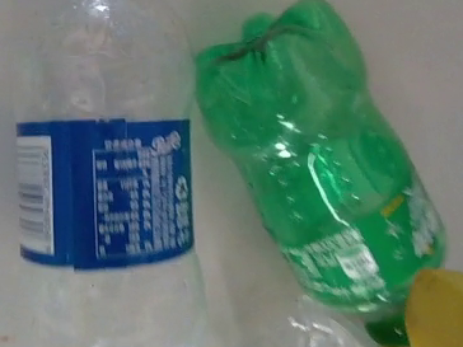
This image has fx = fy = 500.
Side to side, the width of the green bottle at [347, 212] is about 5.6 centimeters.
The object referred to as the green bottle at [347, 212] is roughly 13.9 centimeters long.
